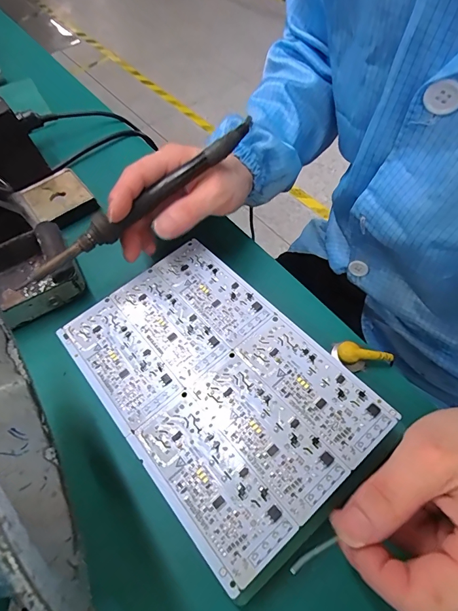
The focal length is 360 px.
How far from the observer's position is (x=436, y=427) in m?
0.180

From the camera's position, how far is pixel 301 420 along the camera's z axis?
0.742 feet

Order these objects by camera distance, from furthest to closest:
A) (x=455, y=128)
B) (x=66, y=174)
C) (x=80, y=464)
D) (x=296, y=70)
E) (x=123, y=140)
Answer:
(x=123, y=140) → (x=66, y=174) → (x=296, y=70) → (x=80, y=464) → (x=455, y=128)

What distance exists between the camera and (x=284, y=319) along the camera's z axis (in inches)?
10.49

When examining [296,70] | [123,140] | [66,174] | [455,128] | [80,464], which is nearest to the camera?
[455,128]

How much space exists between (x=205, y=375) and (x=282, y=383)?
5.2cm

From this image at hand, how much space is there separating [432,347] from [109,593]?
1.159 ft

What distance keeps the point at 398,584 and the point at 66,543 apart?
155 mm

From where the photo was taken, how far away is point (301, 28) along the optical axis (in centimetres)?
36.6

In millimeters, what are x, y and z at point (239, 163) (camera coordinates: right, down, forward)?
(9, -120, 308)

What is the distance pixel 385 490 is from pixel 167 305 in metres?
0.187

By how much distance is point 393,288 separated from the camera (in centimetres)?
36.8

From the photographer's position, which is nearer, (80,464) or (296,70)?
(80,464)

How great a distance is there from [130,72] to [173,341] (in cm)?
230.6

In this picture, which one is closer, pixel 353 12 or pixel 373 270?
pixel 353 12

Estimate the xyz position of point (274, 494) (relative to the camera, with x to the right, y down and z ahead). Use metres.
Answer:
(0.026, 0.107, 0.205)

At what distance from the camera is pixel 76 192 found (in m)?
0.383

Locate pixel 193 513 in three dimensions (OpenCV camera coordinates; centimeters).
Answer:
(-2.0, 11.7, 20.4)

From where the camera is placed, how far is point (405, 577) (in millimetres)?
155

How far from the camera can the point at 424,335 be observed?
390 millimetres

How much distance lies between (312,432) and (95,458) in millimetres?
147

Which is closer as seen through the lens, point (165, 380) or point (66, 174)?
point (165, 380)

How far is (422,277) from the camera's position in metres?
0.283
